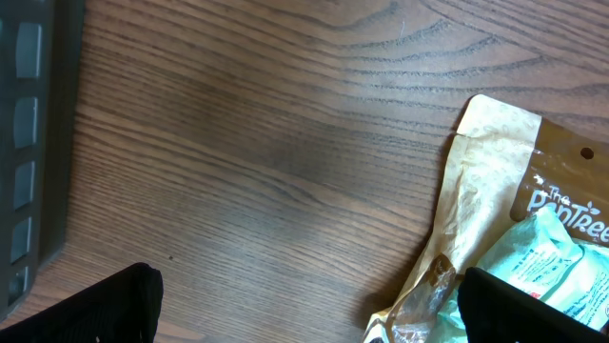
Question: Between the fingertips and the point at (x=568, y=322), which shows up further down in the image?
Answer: In the image, the point at (x=568, y=322) appears further down.

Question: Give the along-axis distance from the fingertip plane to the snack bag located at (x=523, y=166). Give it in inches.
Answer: Looks like 4.0 in.

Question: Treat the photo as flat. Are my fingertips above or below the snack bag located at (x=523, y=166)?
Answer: In the photo, the fingertips are below the snack bag located at (x=523, y=166).

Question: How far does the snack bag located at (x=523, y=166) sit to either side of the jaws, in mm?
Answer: 135 mm right, roughly.

